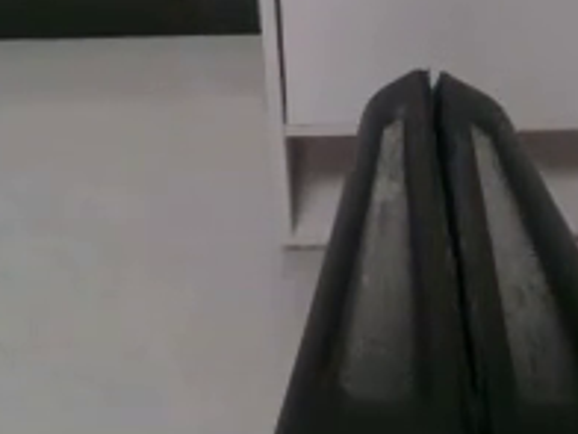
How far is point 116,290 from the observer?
0.70 m

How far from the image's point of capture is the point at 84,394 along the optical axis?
2.145ft

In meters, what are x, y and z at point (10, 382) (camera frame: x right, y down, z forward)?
(-0.184, 0.108, 0.660)

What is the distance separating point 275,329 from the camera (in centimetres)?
67.7

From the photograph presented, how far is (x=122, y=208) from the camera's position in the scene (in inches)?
29.03

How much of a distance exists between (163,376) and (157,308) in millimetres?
53

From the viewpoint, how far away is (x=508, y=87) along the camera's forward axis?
22.64 inches

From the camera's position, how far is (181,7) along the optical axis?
0.81 metres

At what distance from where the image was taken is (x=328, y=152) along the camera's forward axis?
2.346 ft

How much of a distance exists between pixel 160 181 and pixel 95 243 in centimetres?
7.0

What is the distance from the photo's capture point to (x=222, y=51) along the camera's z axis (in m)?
0.82

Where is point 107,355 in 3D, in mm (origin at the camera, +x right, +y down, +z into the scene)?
(-122, 92, 669)

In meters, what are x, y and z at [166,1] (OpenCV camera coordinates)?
(-0.103, -0.183, 0.810)

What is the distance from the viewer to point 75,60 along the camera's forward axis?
2.691ft
